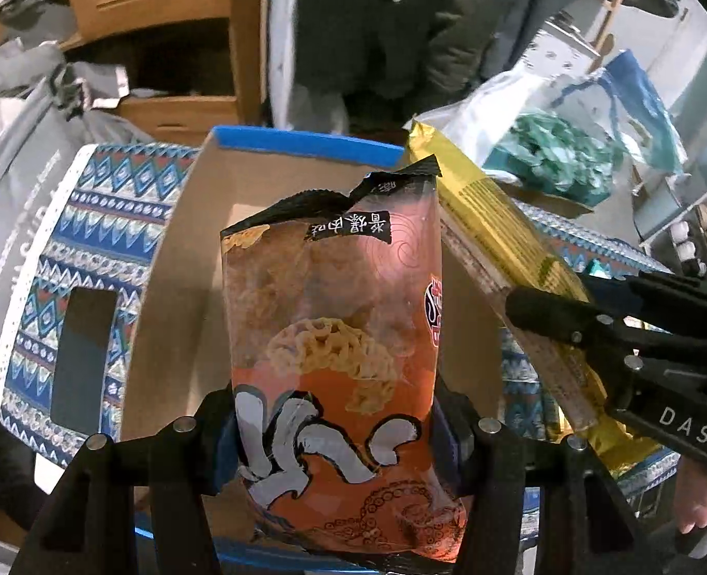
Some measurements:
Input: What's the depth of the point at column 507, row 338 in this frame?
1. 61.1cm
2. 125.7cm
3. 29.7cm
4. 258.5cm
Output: 3
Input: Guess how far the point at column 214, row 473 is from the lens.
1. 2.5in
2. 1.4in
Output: 1
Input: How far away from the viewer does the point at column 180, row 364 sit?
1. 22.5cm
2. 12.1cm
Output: 1
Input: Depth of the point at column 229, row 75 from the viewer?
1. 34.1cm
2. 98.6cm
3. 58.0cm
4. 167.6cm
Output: 3
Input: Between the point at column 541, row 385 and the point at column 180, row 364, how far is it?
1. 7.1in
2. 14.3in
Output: 2
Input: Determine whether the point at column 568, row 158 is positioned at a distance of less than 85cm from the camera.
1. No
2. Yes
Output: 2
